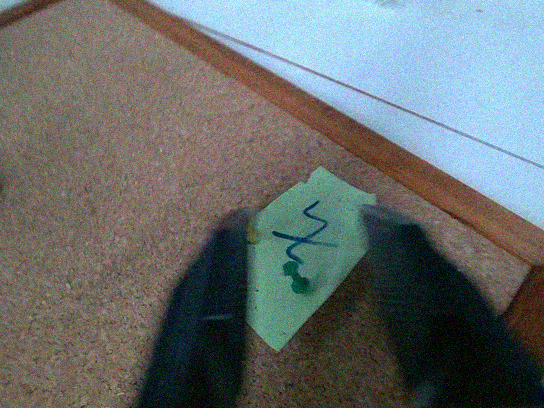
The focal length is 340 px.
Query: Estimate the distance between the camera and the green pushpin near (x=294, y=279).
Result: 13.7cm
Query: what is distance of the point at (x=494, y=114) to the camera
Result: 19.0cm
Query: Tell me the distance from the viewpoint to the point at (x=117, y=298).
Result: 13.8cm
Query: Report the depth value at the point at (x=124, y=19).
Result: 25.2cm
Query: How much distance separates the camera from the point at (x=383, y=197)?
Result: 15.7cm
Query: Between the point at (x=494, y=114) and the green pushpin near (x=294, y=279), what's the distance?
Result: 15.5cm
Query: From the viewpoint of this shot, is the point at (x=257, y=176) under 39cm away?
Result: yes
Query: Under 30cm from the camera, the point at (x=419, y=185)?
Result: yes
